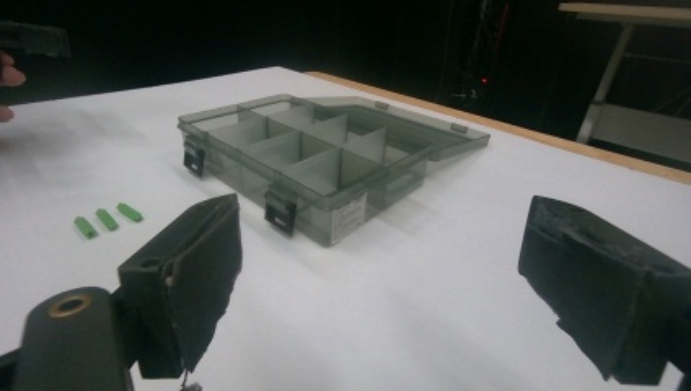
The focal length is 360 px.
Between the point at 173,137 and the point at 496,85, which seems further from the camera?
the point at 496,85

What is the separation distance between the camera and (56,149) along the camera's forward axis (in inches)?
13.89

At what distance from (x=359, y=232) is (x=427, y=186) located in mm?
94

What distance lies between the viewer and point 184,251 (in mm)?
70

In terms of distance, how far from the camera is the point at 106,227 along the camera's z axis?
0.813 feet

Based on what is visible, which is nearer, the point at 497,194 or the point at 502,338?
the point at 502,338

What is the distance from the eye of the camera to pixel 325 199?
0.220 m

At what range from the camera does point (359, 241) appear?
24.7 centimetres

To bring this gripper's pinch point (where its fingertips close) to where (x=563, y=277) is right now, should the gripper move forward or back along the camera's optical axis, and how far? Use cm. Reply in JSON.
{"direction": "back", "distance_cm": 4.4}

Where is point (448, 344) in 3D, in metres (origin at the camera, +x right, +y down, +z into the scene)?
(0.053, 0.076, 0.178)

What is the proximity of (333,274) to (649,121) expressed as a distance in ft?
5.573

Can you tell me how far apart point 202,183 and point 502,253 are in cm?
24.4

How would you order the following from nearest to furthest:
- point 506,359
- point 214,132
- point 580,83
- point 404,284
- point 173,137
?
point 506,359, point 404,284, point 214,132, point 173,137, point 580,83

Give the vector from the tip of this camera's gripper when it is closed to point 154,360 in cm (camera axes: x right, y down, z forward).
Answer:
(-4.6, 2.6, -4.4)

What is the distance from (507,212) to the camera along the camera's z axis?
286 mm

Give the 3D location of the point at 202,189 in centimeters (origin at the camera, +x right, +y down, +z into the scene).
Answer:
(-11.9, -0.4, 29.7)

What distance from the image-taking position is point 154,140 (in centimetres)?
37.6

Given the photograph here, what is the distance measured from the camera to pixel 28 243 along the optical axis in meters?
0.231

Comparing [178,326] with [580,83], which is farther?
[580,83]

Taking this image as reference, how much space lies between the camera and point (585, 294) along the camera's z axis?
0.063 meters

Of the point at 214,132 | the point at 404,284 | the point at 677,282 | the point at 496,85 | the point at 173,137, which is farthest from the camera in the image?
the point at 496,85

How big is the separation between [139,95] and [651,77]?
1.792m

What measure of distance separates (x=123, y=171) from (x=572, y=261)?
35.1 centimetres

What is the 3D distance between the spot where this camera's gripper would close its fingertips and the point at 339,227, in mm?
126

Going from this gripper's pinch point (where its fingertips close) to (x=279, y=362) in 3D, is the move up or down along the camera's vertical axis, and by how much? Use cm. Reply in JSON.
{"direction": "down", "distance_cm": 7.3}

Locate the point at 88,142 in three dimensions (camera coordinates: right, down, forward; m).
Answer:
(-0.268, -0.055, 0.368)

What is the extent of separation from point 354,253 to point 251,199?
9.9 cm
